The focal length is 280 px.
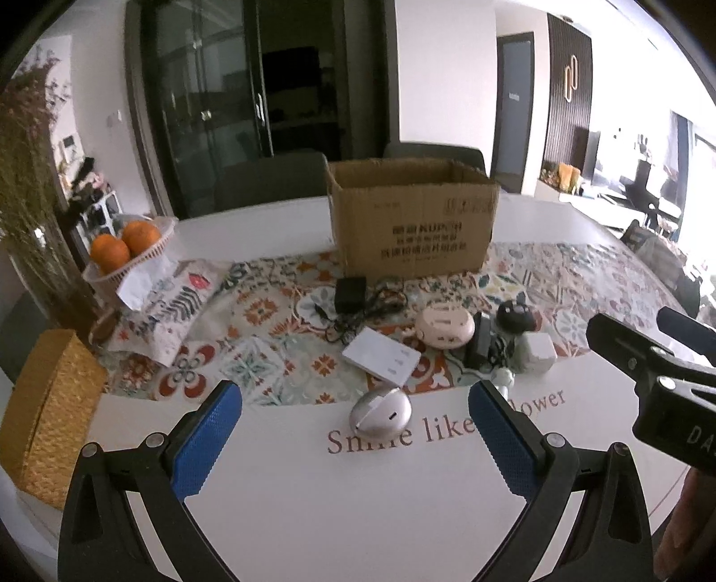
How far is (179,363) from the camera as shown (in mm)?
312

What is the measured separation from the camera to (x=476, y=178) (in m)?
0.377

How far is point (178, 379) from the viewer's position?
293mm

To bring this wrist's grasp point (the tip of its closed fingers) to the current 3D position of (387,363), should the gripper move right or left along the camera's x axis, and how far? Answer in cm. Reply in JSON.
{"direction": "right", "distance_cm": 3.5}

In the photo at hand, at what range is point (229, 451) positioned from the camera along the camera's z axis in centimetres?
23.0

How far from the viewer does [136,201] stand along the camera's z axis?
1314 millimetres

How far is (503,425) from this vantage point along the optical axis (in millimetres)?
77

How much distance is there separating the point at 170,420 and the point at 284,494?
0.539ft

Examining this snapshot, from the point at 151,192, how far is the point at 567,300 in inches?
80.67

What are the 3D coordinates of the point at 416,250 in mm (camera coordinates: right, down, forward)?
(86, -76, 374)

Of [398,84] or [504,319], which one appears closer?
[504,319]

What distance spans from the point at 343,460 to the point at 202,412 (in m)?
0.185

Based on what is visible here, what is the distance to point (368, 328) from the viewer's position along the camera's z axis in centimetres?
32.3

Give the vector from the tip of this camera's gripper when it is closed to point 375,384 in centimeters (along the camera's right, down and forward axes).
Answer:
(2.2, 5.1, 15.6)

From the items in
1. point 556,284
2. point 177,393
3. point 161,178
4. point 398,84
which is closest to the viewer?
point 177,393

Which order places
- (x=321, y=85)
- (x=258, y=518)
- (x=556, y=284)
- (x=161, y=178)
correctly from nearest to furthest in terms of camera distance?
(x=258, y=518), (x=556, y=284), (x=161, y=178), (x=321, y=85)

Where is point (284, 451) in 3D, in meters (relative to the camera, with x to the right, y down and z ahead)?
(-0.068, 0.142, 0.233)

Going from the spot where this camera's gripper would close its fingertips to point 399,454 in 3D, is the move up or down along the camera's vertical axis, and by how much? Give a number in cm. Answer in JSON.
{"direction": "down", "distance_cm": 10.5}

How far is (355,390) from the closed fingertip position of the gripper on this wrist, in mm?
162

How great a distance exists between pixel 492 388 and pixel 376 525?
0.179 m

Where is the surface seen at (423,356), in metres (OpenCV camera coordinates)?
(0.080, 0.061, 0.310)

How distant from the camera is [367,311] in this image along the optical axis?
33.9cm

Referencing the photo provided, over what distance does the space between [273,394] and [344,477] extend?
12.0 centimetres

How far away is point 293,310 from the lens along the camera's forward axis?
0.376 m

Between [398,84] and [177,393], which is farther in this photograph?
[398,84]

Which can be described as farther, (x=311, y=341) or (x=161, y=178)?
(x=161, y=178)

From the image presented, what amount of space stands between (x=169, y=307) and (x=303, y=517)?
12.00 inches
